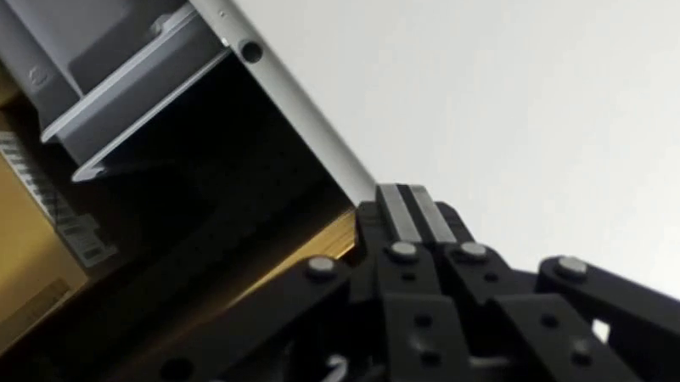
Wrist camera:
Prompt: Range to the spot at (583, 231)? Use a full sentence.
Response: Along the camera's viewing axis, the spot at (583, 231) is 41 cm out.

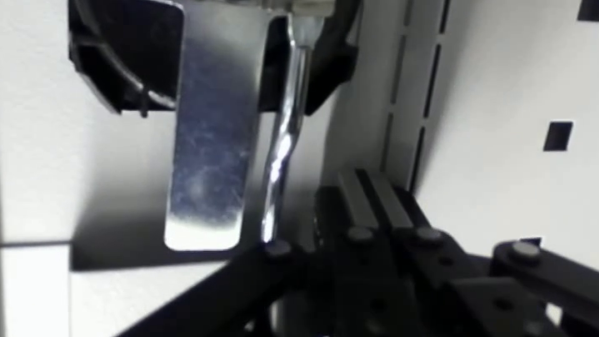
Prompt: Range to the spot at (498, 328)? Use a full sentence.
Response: Along the camera's viewing axis, the spot at (498, 328) is 10 cm out.

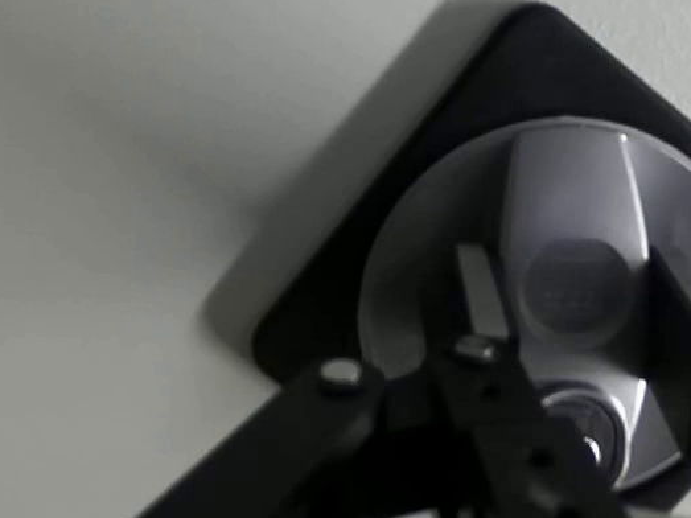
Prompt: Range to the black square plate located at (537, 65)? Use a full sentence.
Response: Along the camera's viewing axis, the black square plate located at (537, 65) is 16 cm out.

